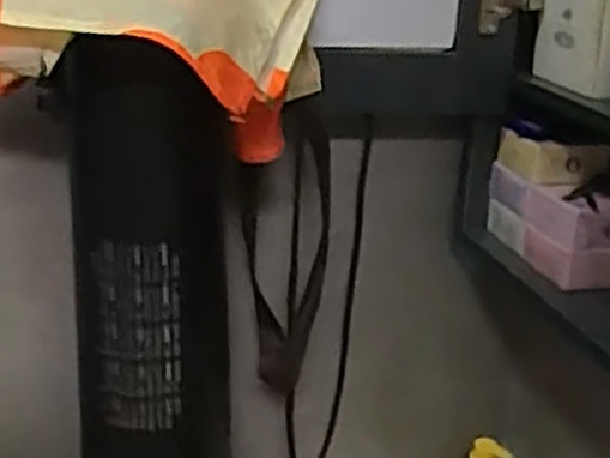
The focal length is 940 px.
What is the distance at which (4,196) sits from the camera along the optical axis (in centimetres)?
91.3

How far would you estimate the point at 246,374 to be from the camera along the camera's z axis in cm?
100.4

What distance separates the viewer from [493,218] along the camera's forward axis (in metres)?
0.974

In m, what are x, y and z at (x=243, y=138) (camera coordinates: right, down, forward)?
(-0.049, -0.072, 0.745)

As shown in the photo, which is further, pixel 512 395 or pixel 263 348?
pixel 512 395

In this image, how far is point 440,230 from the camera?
3.469 ft

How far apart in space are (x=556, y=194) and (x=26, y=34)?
500 millimetres

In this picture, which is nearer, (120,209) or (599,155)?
(120,209)

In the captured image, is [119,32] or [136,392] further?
[136,392]

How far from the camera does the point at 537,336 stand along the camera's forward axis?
41.50 inches

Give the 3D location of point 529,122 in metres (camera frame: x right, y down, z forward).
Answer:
(0.218, -0.104, 0.919)

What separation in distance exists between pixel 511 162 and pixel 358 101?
0.165 m

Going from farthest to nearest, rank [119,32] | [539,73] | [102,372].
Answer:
1. [539,73]
2. [102,372]
3. [119,32]

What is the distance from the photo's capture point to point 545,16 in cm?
86.6

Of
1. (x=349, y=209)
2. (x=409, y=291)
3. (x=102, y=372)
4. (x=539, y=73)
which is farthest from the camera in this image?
(x=409, y=291)

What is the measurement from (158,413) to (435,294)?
1.282ft

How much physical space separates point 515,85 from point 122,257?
1.358 feet

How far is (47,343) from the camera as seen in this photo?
976 mm

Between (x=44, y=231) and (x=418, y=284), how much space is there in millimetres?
424

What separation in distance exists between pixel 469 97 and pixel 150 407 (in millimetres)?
418

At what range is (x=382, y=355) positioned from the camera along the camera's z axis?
3.710 ft

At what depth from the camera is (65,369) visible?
3.228ft

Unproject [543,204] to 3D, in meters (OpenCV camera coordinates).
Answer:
(0.222, -0.023, 0.884)
